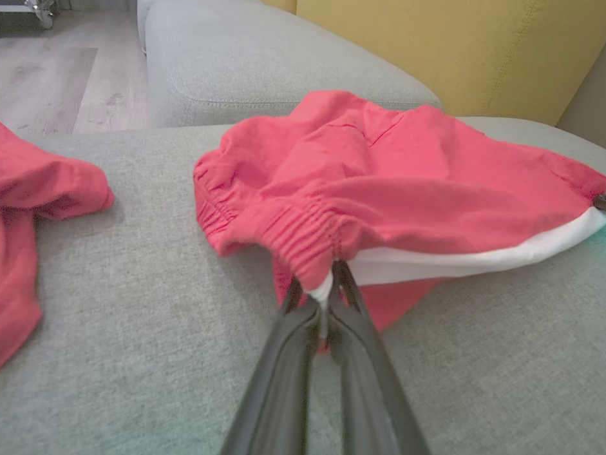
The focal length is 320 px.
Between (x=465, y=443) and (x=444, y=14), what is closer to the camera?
(x=465, y=443)

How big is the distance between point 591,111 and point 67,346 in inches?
39.99

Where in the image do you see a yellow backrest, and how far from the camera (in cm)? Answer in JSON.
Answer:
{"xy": [456, 46], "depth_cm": 66.5}

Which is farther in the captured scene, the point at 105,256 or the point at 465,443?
the point at 105,256

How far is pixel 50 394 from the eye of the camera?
0.11 m

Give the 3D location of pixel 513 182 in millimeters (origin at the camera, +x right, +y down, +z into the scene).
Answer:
(163, -36, 234)

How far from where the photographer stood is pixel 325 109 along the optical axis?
10.14 inches

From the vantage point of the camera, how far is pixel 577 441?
11.5cm

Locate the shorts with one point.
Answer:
[399,181]

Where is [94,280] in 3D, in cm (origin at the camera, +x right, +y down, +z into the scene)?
(-9.7, 2.4, 14.9)

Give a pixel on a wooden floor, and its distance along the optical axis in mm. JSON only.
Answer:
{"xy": [6, 78], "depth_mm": 1341}

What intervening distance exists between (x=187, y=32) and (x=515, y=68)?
69.9 centimetres

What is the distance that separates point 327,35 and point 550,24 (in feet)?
1.86

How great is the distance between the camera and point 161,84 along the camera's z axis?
0.57 meters

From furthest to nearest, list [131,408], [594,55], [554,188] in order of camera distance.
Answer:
[594,55], [554,188], [131,408]

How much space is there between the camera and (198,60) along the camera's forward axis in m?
0.57

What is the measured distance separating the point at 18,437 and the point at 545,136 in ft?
1.95

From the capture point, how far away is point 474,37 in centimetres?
62.5

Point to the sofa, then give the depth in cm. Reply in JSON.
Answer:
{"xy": [135, 272], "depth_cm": 15.4}

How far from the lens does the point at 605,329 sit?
0.16 metres

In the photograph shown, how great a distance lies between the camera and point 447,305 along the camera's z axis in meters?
0.16
